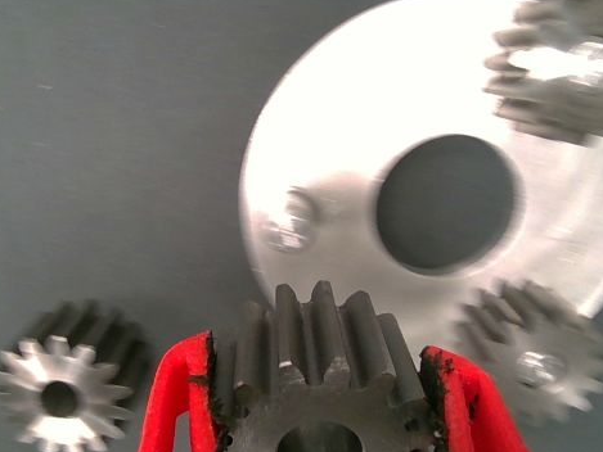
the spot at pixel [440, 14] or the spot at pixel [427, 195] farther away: spot at pixel [427, 195]
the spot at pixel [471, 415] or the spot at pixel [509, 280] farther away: spot at pixel [509, 280]
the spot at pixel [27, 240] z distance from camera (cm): 18.6
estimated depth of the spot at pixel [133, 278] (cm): 19.2
